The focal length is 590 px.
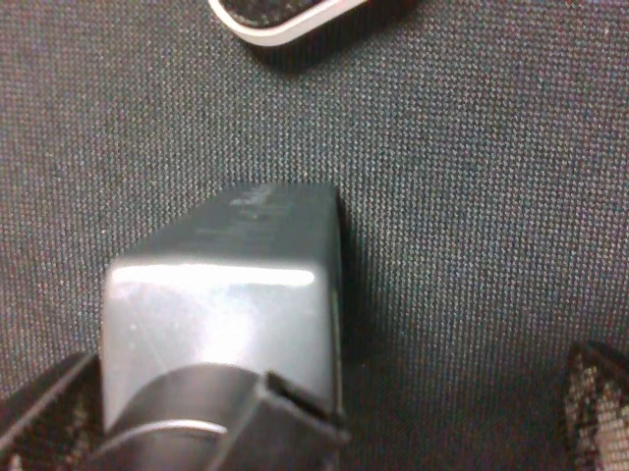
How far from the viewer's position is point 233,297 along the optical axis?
0.284 ft

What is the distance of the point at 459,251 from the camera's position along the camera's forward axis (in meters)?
0.185

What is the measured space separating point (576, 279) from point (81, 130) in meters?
0.159

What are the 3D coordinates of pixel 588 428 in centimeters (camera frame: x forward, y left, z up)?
(11.3, -5.2, -3.6)

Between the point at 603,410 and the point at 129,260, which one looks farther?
the point at 603,410

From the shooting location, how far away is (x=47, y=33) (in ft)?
0.584

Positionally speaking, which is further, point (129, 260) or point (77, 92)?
point (77, 92)

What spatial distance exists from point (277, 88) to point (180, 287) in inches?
4.16

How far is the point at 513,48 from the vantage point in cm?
17.2

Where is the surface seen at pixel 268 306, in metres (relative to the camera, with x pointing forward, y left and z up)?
(0.086, 0.006, -0.010)

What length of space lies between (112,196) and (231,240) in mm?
105

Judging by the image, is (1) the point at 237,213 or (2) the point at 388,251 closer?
(1) the point at 237,213

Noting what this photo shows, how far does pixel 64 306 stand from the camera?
19.6 centimetres

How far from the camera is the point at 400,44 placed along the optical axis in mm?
173

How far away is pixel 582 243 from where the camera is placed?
0.598 ft

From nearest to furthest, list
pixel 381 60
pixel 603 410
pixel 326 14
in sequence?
pixel 603 410
pixel 326 14
pixel 381 60

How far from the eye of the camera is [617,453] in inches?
4.04

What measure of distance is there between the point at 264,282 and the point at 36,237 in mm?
133

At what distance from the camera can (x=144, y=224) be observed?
18.9cm

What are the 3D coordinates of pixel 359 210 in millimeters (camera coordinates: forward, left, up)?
(184, -15, 9)

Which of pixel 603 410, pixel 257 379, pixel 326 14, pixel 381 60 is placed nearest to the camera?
pixel 257 379

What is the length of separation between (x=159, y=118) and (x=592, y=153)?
13.0 cm

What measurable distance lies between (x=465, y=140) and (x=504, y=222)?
28 millimetres
